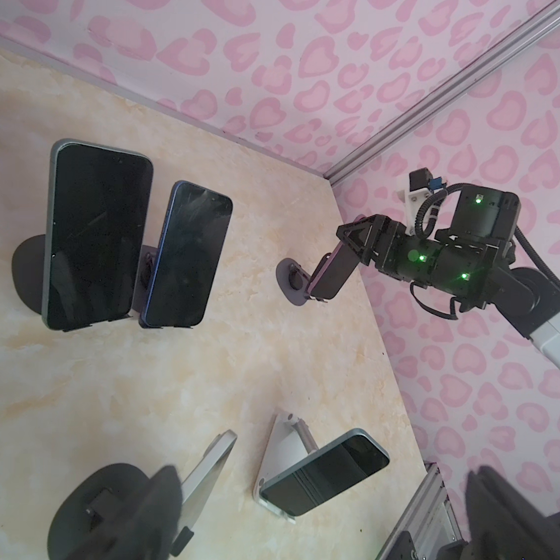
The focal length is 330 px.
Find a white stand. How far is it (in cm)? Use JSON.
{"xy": [291, 444], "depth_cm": 47.0}
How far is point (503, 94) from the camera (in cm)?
68.5
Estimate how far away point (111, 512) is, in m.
0.271
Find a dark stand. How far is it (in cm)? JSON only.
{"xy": [30, 252], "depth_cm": 30.6}
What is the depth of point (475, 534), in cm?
9.1
